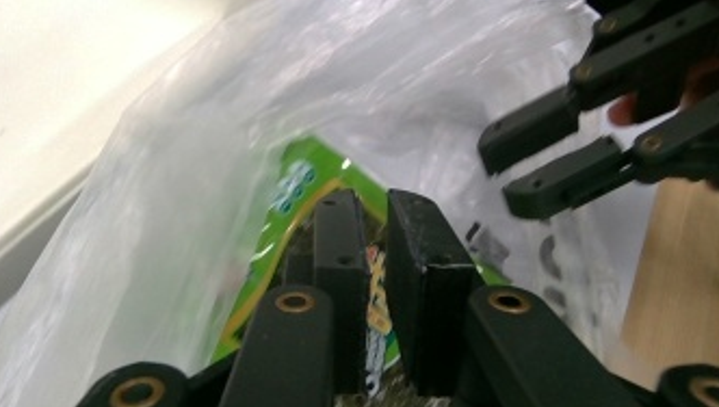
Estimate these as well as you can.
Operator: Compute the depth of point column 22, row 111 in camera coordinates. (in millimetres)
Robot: Approx. 188 mm
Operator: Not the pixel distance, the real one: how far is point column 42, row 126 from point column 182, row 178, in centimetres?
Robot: Approx. 6.3 cm
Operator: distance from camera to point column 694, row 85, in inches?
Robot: Approx. 7.9 in
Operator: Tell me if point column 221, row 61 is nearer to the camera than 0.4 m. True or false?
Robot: True
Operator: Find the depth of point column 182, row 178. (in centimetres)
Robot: Approx. 19.2 cm
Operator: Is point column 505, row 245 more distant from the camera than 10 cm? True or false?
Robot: True
